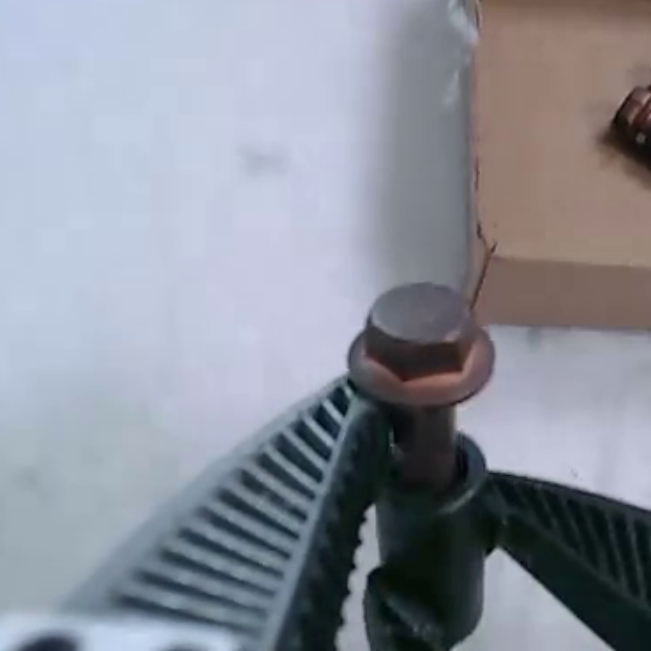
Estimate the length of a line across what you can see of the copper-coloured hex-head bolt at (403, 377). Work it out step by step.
Physical size ≈ 1.8 cm
Edges: (350, 359), (465, 399)
Size in the image = √((465 − 350)² + (399 − 359)²) = 122 px
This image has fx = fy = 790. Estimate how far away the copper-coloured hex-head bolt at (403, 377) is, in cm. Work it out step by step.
Distance from the camera = focal length × physical size / size in the image = 790 × 1.8 / 122 = 11.7 cm
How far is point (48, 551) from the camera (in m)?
0.189
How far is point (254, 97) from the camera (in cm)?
26.9
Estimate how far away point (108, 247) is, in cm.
23.3
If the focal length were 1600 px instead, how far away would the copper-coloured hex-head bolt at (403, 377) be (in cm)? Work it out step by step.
Distance from the camera = focal length × physical size / size in the image = 1600 × 1.8 / 122 = 23.6 cm
